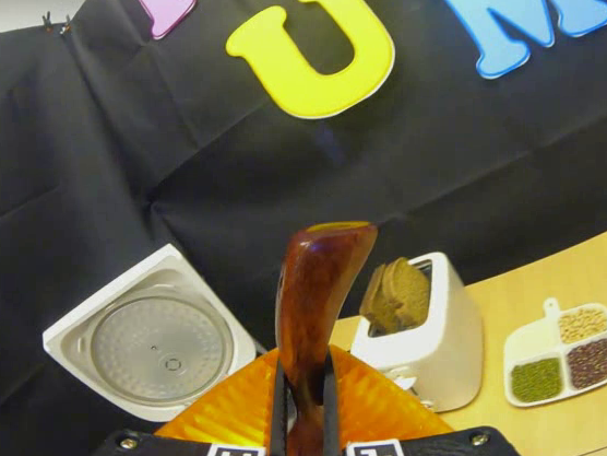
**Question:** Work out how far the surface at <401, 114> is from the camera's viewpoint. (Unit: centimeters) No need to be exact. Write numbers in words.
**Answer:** sixty-eight centimetres

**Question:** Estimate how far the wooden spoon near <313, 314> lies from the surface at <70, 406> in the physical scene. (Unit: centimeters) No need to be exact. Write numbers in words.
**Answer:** one hundred two centimetres

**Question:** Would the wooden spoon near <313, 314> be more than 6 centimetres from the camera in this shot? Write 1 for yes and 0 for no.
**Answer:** 1

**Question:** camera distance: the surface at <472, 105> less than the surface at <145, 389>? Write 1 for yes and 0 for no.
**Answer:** 0

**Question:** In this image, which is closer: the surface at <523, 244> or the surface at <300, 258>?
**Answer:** the surface at <300, 258>

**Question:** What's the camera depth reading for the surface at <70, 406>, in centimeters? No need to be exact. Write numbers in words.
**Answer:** sixty-nine centimetres

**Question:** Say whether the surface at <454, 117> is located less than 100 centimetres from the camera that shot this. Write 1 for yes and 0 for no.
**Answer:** 1

